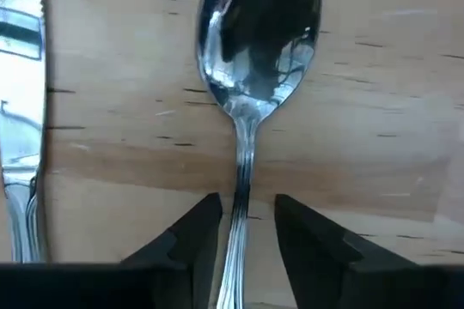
1. Tell me how to nudge the arm so it's aiming right at the knife located at <15, 103>.
(A) left by 84mm; up by 39mm (B) left by 84mm; down by 39mm (C) right by 84mm; down by 39mm (D) right by 84mm; up by 39mm
A
2. Where do I need to move, side to side and up and down, to be pointing at the spoon located at <256, 51>?
(A) right by 3mm; up by 56mm (B) right by 3mm; down by 56mm
A
3. how far away is the spoon located at <256, 51> from the camera in this shot
(A) 98mm (B) 67mm
A
